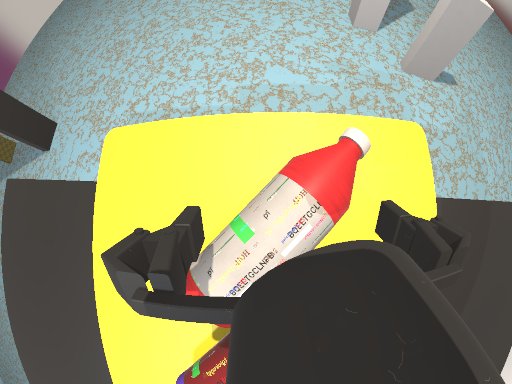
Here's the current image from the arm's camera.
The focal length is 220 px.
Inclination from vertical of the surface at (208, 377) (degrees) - 52 degrees
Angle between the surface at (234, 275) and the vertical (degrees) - 90 degrees
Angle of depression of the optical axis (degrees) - 79 degrees
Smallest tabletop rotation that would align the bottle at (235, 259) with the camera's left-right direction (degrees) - 46 degrees
